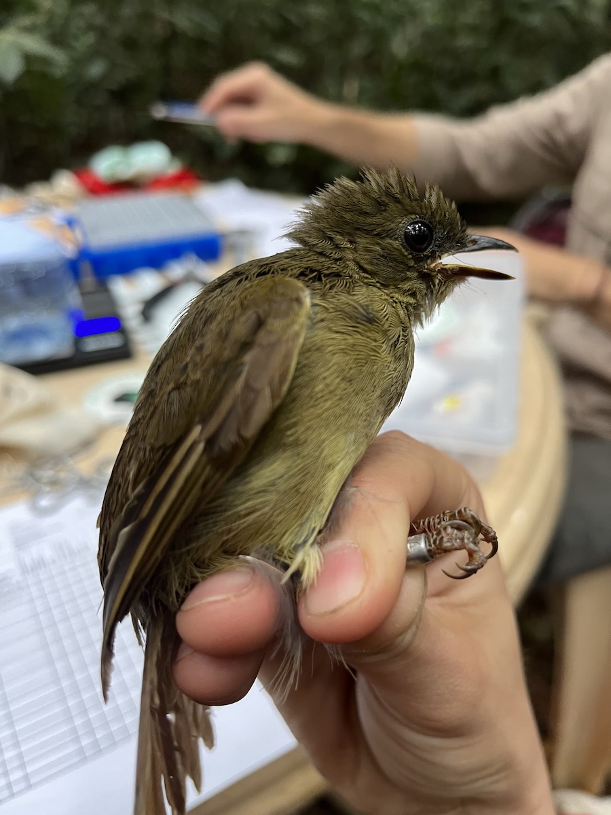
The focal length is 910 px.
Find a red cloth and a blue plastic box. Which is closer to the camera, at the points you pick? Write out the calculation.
Red cloth: at (125, 187), depth ≈ 117.0 cm
Blue plastic box: at (142, 231), depth ≈ 95.1 cm
Comparison: 95.1 < 117.0
Answer: blue plastic box
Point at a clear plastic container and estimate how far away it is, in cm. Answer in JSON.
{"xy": [469, 369], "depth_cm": 76.5}
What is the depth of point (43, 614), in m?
0.58
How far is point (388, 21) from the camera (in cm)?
142.9
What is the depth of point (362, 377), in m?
0.49
